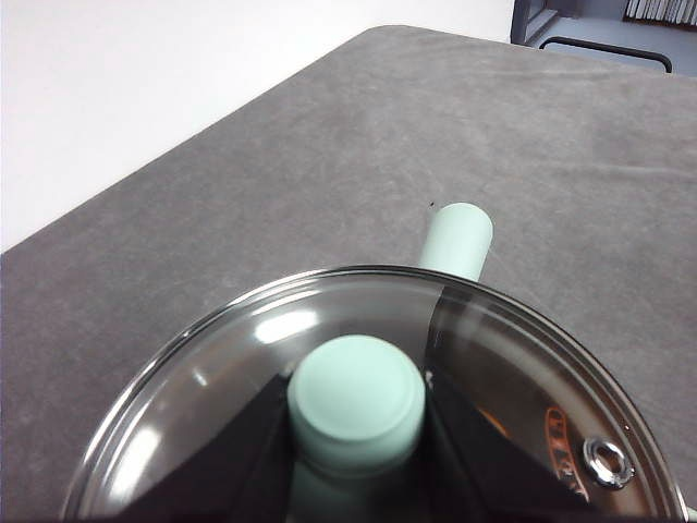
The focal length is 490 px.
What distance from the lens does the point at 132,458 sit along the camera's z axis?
15.3 cm

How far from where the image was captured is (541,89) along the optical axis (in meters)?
0.587

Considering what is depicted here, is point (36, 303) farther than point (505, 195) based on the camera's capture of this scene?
No

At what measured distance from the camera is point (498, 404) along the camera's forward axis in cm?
15.6

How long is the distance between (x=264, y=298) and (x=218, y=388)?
0.036m

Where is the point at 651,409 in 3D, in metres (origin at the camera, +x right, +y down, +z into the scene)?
(0.176, 0.088, 0.296)

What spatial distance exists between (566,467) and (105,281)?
0.370 meters

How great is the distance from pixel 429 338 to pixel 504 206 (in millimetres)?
290

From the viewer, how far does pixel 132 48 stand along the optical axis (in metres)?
0.463

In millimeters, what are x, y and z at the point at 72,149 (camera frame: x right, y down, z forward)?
(-258, -102, 452)

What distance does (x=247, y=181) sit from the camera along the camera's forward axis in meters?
0.486

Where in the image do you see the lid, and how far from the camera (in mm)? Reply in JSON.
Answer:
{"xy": [512, 372], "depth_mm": 164}

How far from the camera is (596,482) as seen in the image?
134 millimetres

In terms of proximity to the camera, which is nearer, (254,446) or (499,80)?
(254,446)

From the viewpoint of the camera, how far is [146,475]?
0.500 ft

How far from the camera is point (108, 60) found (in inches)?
17.67

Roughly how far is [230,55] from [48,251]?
0.286 metres

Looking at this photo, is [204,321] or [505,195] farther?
[505,195]
